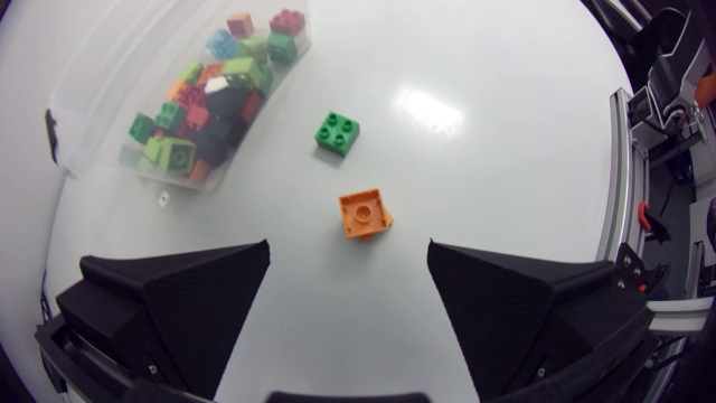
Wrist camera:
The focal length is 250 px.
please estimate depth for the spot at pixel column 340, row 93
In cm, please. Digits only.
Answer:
26.5
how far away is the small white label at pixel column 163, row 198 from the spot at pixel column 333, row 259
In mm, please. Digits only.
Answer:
222
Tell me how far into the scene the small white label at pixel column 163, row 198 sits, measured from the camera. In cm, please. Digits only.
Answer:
25.4
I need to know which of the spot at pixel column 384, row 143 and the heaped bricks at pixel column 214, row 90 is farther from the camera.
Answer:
spot at pixel column 384, row 143
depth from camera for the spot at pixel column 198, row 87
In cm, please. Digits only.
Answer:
16.2
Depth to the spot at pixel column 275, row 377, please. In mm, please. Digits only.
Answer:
193
